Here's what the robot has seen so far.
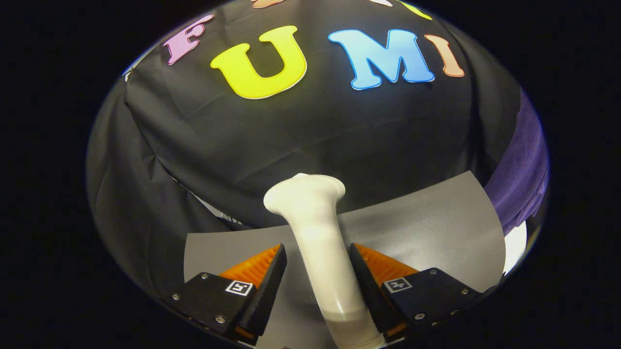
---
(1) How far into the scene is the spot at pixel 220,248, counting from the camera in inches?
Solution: 8.4 inches
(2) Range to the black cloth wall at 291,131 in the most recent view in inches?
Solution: 23.1 inches
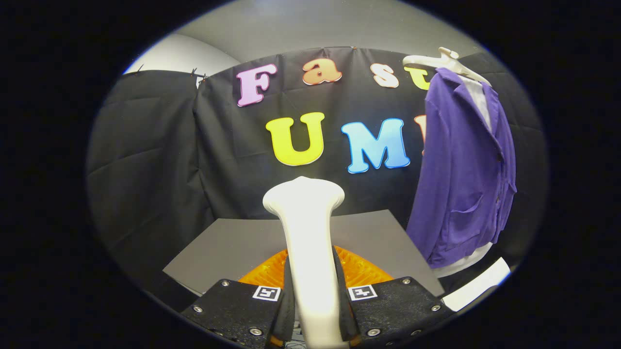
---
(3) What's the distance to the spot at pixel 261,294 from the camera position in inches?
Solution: 2.3 inches
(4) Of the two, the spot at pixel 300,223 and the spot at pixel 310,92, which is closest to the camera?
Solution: the spot at pixel 300,223
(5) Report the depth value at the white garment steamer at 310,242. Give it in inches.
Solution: 4.7 inches
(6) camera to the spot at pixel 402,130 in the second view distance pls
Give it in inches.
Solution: 28.4 inches
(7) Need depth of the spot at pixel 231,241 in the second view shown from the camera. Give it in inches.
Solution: 12.5 inches
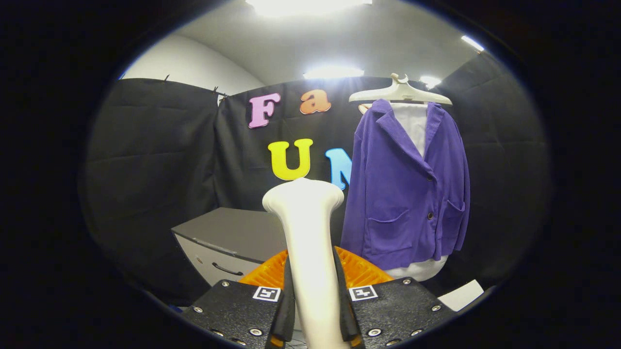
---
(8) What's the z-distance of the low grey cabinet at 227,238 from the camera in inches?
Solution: 14.8 inches
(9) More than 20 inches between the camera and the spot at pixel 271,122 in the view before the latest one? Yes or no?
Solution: yes
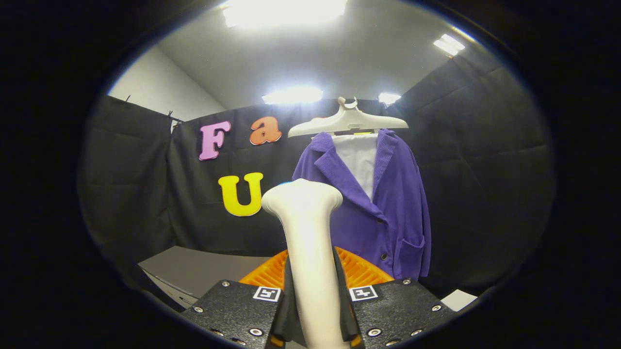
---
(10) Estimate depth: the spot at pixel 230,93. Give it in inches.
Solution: 85.7 inches
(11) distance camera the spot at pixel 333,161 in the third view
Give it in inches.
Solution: 39.0 inches
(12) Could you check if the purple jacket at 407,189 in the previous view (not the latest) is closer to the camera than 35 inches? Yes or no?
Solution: yes
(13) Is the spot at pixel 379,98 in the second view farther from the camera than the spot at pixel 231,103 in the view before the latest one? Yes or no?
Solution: no
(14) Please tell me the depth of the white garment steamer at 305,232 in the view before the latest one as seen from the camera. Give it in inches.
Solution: 4.9 inches
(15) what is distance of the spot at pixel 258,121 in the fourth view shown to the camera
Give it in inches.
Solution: 41.0 inches
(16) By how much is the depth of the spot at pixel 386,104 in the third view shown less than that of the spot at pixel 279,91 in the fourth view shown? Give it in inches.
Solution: 81.8 inches
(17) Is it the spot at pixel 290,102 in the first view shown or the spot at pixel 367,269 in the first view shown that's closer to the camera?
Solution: the spot at pixel 367,269 in the first view shown
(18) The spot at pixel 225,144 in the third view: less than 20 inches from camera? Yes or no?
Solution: no
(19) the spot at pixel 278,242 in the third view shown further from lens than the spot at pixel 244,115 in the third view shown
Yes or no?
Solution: no
